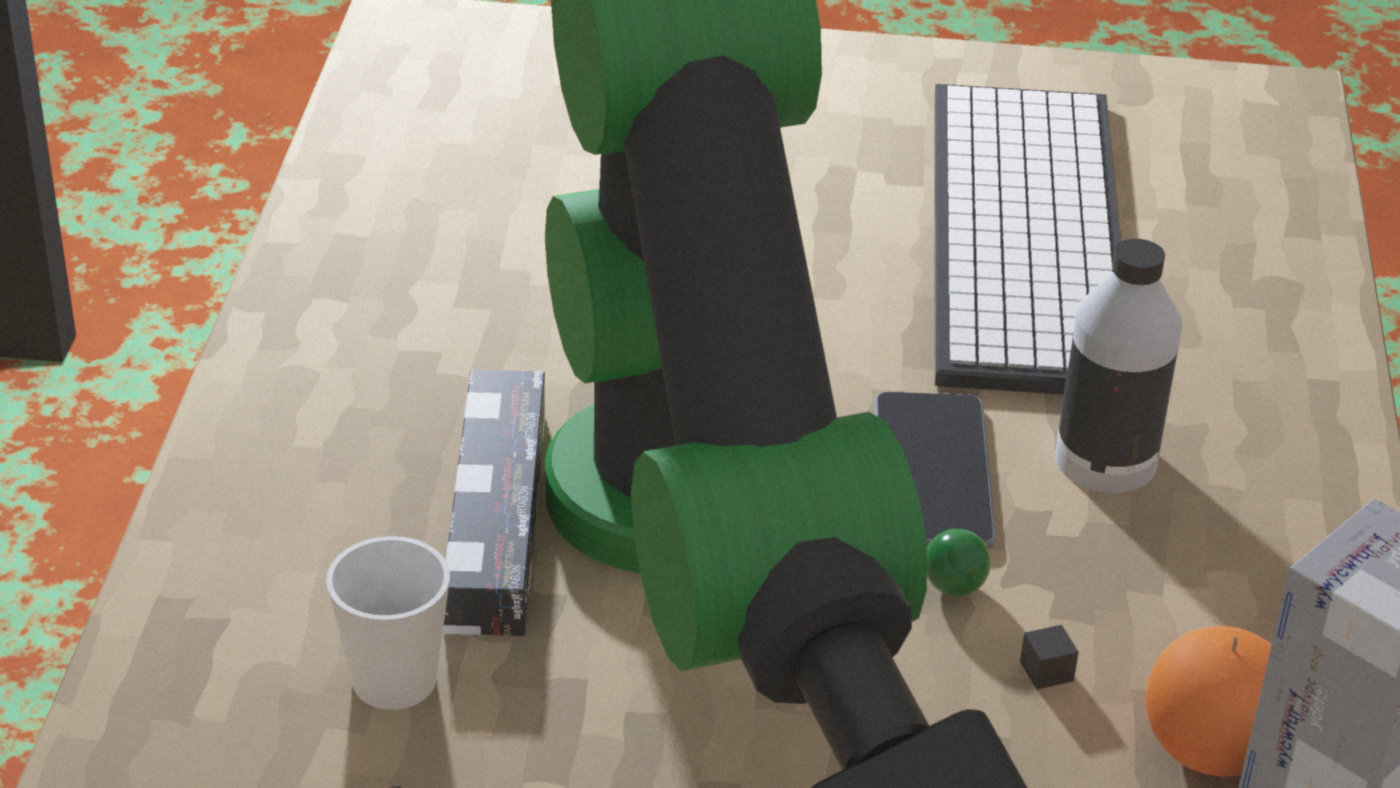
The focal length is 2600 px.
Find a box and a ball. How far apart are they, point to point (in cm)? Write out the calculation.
Box: pixel (495, 503), depth ≈ 154.3 cm
Ball: pixel (957, 562), depth ≈ 152.0 cm
Difference in the image plane ≈ 27.4 cm
Depth difference = 154.3 − 152.0 = 2.3 cm
Total distance = √(difference in the image plane² + depth difference²) = √(27.4² + 2.3²) = 27.5 cm
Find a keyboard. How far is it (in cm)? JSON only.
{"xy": [1017, 231], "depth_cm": 181.6}
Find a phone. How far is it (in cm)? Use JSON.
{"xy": [944, 458], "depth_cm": 163.3}
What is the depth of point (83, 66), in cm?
313.7
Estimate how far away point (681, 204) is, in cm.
130.6
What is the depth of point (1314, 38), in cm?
327.4
